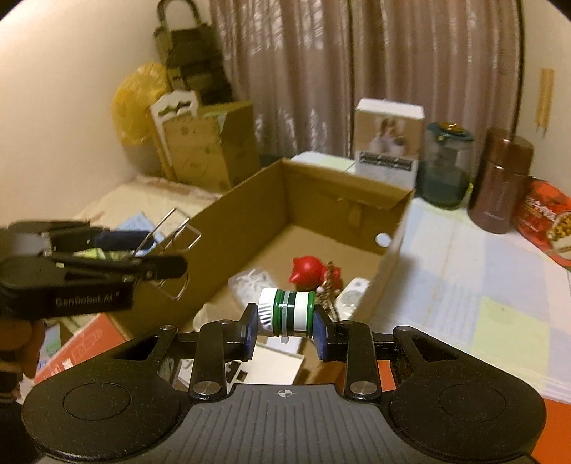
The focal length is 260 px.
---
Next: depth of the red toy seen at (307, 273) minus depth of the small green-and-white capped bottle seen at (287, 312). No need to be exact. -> 22 cm
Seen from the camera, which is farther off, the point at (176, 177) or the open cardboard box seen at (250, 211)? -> the point at (176, 177)
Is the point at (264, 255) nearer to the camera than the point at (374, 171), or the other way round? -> the point at (264, 255)
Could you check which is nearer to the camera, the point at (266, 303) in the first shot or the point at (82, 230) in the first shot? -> the point at (266, 303) in the first shot
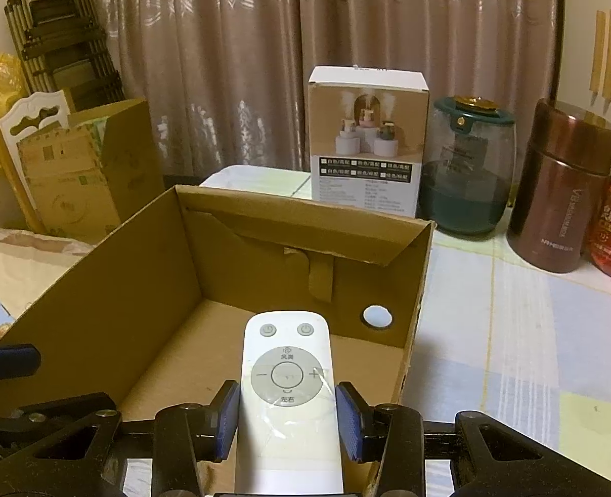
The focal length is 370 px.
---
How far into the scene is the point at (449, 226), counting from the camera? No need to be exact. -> 46 cm
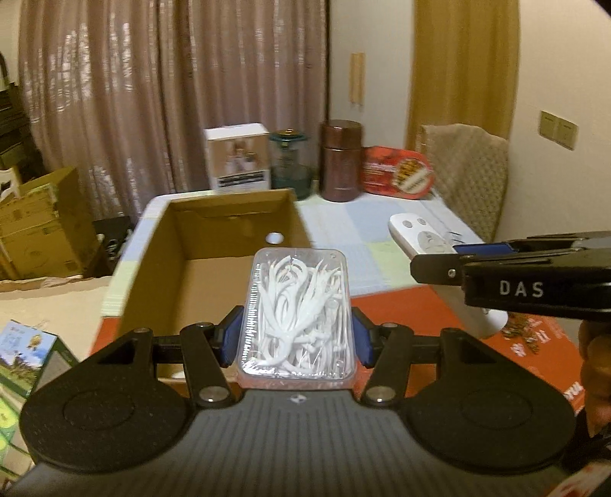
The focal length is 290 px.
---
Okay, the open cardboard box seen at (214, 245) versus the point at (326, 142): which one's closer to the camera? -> the open cardboard box seen at (214, 245)
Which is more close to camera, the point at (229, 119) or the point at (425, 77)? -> the point at (425, 77)
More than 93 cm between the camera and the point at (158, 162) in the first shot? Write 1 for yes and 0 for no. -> 1
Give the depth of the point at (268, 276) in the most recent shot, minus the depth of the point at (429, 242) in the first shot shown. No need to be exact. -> -27 cm
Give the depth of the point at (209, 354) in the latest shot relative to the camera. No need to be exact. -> 8 cm
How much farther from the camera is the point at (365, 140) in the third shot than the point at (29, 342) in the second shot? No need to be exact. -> 90 cm
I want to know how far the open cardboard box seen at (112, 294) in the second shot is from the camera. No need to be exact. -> 26 cm
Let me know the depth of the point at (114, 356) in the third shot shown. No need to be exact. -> 7 cm
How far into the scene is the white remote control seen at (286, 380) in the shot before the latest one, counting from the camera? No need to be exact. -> 14 cm
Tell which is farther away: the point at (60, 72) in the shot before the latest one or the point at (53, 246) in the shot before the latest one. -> the point at (60, 72) in the shot before the latest one
